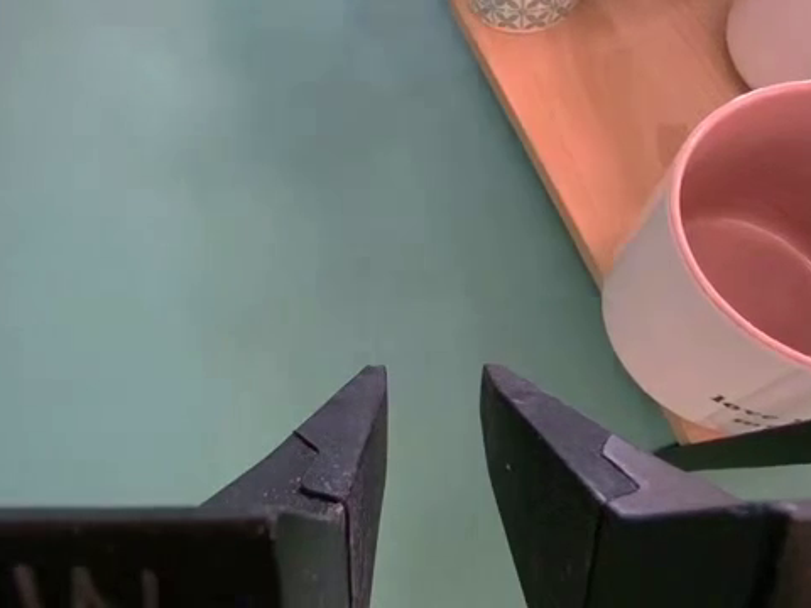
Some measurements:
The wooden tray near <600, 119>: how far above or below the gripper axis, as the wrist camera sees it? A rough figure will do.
up: 45mm
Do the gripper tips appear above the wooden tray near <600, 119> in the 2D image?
no
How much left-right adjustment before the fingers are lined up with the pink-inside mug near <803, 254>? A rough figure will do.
right: 159mm
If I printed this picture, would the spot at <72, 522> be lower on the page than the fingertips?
yes
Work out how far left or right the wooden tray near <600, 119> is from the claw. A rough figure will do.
right: 97mm
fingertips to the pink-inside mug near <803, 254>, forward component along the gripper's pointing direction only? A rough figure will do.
123mm
